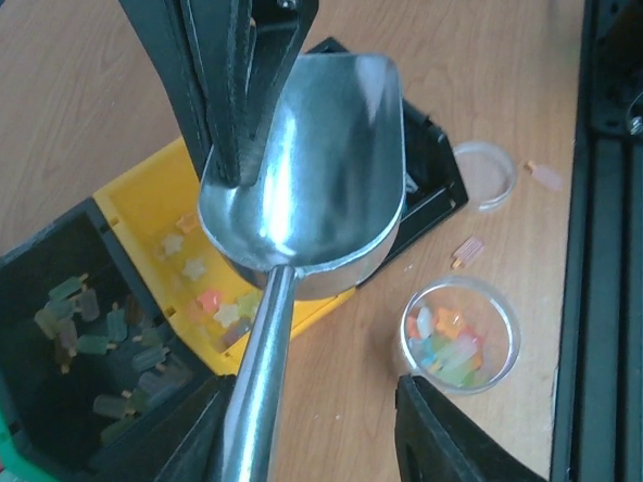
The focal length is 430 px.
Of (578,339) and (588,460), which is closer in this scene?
(588,460)

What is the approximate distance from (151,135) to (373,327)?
304 mm

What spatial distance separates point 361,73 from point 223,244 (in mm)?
91

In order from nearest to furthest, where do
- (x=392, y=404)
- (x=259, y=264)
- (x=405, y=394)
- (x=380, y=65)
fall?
(x=405, y=394)
(x=259, y=264)
(x=380, y=65)
(x=392, y=404)

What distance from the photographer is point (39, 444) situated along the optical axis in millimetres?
267

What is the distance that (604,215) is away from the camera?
36.7 cm

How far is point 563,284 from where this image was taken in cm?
34.8

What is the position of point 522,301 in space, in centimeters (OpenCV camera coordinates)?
(16.4, 4.9, 34.6)

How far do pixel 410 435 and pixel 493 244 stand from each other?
31.1 centimetres

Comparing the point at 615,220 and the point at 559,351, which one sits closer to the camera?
the point at 559,351

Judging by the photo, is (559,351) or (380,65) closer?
(380,65)

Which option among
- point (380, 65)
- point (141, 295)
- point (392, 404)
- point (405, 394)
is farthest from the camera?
point (392, 404)

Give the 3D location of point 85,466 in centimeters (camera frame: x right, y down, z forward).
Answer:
(-16.4, 15.6, 28.6)

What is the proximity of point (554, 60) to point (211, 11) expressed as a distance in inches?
17.22

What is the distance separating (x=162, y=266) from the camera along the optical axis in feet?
1.136

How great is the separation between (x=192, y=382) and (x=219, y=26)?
0.826 feet

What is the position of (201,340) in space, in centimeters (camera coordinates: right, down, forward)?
(-8.3, 6.8, 29.0)

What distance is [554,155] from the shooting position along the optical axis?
0.394 meters

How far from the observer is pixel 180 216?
15.65 inches

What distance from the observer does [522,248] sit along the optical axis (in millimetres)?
363

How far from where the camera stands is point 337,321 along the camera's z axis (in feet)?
1.157

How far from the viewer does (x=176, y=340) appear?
11.07 inches

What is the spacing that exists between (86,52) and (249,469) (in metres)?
0.576
